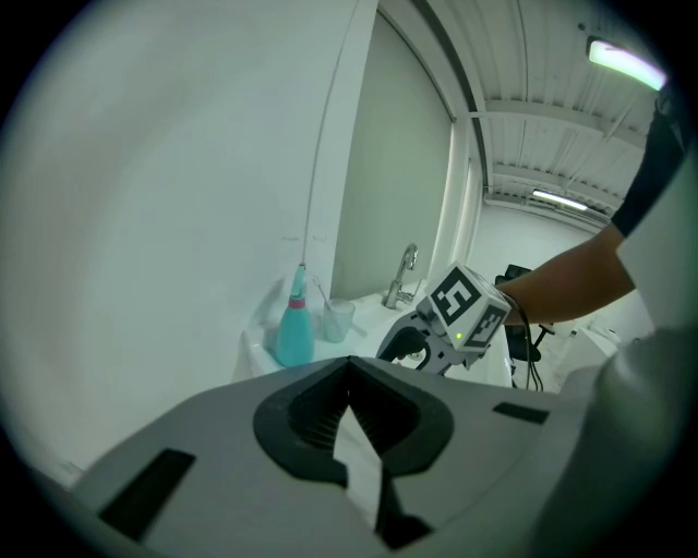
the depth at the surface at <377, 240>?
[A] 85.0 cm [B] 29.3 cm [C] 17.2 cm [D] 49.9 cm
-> [A] 85.0 cm
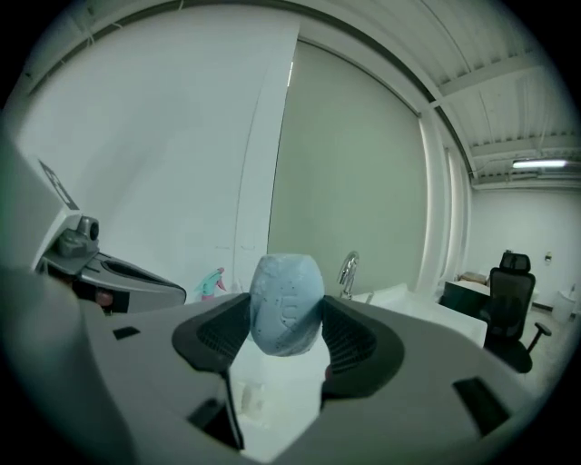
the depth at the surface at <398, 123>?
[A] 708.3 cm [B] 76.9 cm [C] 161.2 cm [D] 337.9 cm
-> [B] 76.9 cm
